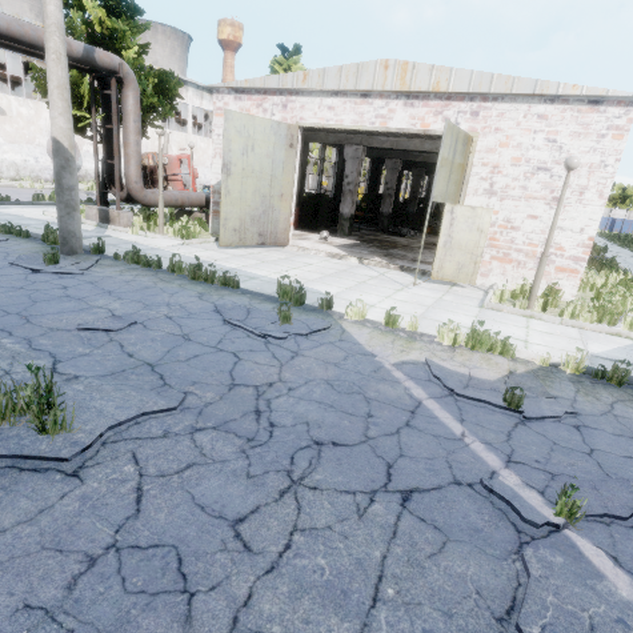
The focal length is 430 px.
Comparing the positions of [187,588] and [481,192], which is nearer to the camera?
[187,588]

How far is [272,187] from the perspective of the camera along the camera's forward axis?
1415 cm

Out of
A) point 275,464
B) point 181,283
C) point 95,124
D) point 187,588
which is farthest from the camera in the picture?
point 95,124

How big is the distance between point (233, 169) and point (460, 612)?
497 inches

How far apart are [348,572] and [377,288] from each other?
850cm

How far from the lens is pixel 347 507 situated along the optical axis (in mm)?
3219

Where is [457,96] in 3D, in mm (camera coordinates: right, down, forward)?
(3865, -6001, 12025)

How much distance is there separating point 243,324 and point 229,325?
0.24 m

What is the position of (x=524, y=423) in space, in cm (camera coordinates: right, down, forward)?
(238, 123, 485)

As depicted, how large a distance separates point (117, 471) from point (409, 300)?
25.4 ft

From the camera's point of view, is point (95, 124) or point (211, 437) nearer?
point (211, 437)

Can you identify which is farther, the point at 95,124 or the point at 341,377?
the point at 95,124

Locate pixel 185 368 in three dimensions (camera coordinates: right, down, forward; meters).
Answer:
(-1.60, 0.65, 5.19)

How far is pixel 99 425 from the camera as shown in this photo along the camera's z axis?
372 centimetres

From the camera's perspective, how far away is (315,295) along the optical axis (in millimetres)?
9368

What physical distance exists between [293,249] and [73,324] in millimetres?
9604

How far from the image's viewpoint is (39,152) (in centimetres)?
3071

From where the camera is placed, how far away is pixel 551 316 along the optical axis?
937cm

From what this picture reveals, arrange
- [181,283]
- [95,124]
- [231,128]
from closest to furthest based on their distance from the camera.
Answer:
[181,283] < [231,128] < [95,124]

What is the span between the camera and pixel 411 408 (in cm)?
487

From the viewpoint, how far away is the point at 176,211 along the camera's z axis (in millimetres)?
19283

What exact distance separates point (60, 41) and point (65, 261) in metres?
4.52

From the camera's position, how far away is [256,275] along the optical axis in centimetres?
1060
